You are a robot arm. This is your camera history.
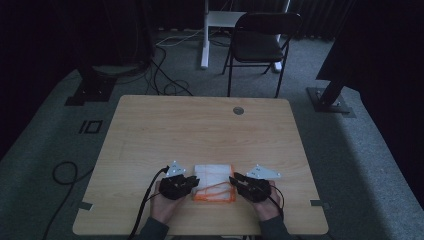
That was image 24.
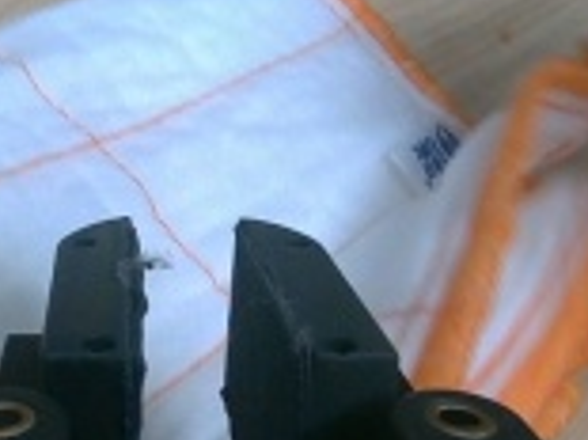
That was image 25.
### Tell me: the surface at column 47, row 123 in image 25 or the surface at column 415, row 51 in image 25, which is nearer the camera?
The surface at column 47, row 123 in image 25

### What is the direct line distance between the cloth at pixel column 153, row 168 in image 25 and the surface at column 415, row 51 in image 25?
12.6 centimeters

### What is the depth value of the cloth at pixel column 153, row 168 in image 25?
15.3 centimeters

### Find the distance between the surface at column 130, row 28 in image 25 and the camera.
17.2 centimeters

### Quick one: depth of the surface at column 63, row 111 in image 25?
14.9 centimeters

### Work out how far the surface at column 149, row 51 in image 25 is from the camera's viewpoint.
17.1 centimeters

